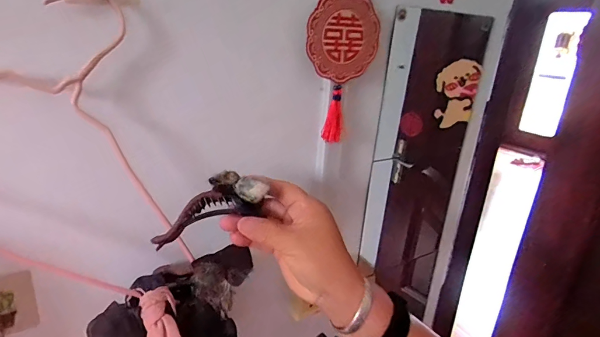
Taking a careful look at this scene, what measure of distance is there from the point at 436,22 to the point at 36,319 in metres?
0.98

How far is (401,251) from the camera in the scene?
4.316 feet

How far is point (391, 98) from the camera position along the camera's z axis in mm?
1163

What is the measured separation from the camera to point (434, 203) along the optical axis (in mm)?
1207

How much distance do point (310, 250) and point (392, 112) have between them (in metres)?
0.92

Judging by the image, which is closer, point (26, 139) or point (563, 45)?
point (26, 139)

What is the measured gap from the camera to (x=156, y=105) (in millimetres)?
380

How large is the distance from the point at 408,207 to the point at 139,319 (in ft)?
3.48

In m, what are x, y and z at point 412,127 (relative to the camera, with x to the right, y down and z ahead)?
(0.345, -0.124, 1.143)

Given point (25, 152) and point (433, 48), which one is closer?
point (25, 152)

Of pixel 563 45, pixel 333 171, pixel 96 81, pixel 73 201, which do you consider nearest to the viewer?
pixel 96 81

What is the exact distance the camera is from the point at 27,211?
0.36 meters

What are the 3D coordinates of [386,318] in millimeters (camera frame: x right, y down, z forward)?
(80, 139, 347)

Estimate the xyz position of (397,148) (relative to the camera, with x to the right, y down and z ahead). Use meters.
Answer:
(0.315, -0.065, 1.212)

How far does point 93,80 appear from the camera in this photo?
1.107 ft

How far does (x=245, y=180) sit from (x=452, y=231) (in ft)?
1.45

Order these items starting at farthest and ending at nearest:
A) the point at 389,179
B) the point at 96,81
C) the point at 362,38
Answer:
the point at 389,179 > the point at 362,38 > the point at 96,81

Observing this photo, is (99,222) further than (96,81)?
Yes

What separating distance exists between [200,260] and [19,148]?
7.86 inches

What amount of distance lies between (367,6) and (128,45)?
0.834 feet

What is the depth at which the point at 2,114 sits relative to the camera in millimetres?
339

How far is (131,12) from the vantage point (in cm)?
33.7

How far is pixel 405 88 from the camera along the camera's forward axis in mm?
1123
